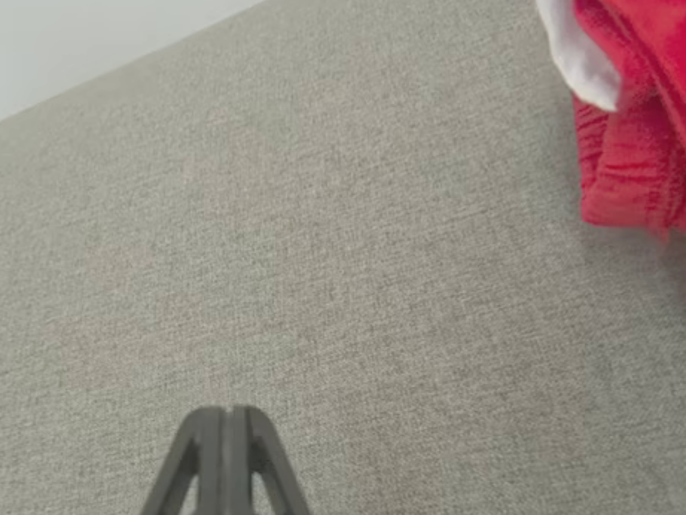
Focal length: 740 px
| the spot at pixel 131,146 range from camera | 32.8cm |
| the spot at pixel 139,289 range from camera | 25.0cm |
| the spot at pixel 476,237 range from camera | 21.8cm |
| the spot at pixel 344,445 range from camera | 18.5cm |
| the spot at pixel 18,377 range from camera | 24.1cm |
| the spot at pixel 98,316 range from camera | 24.7cm |
